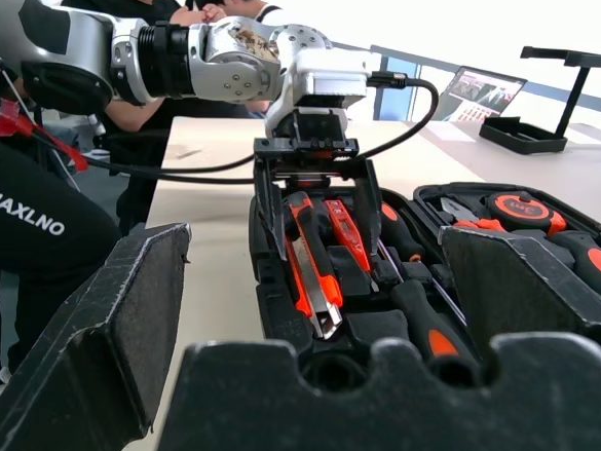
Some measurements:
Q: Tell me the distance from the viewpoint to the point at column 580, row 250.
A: Approx. 31.4 centimeters.
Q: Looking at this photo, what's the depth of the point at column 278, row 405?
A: Approx. 4.3 centimeters.
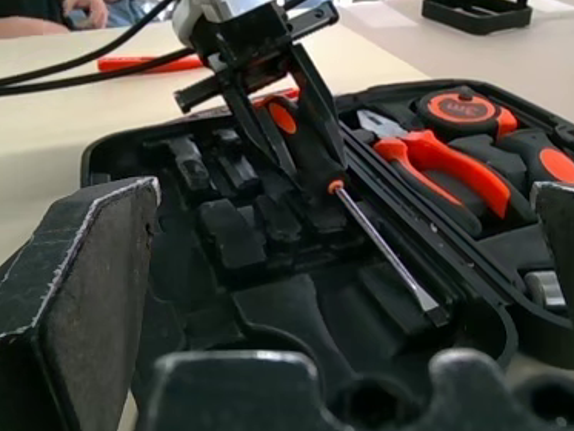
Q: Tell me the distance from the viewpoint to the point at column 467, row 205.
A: Approx. 31.8 centimeters.
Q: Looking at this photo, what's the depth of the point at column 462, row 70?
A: Approx. 56.0 centimeters.
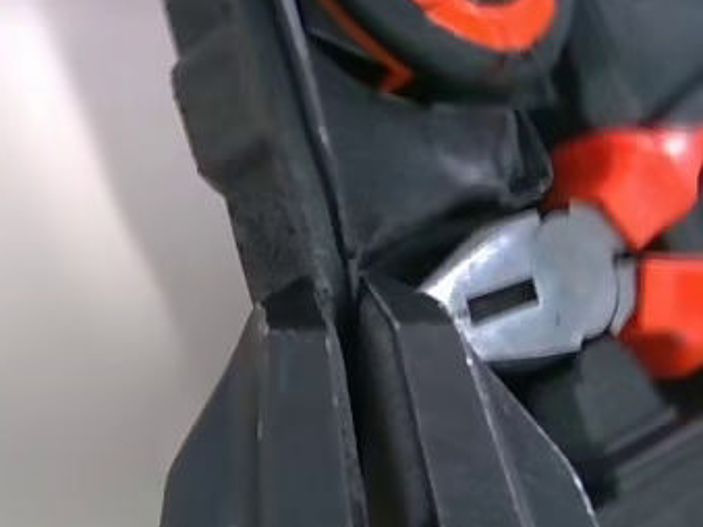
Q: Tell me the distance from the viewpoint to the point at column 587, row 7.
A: Approx. 14.4 centimeters.
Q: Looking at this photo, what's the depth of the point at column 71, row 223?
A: Approx. 16.2 centimeters.
